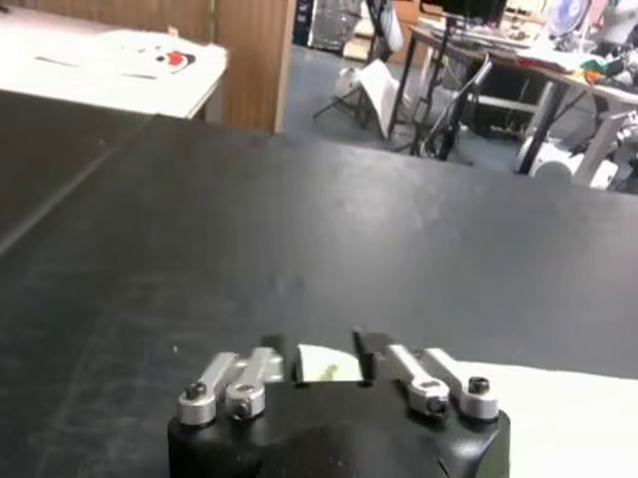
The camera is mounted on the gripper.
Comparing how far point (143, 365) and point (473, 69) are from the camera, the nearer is point (143, 365).
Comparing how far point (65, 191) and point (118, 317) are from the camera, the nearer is point (118, 317).
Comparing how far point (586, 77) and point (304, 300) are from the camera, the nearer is point (304, 300).
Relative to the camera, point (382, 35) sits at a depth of 365.9 centimetres.
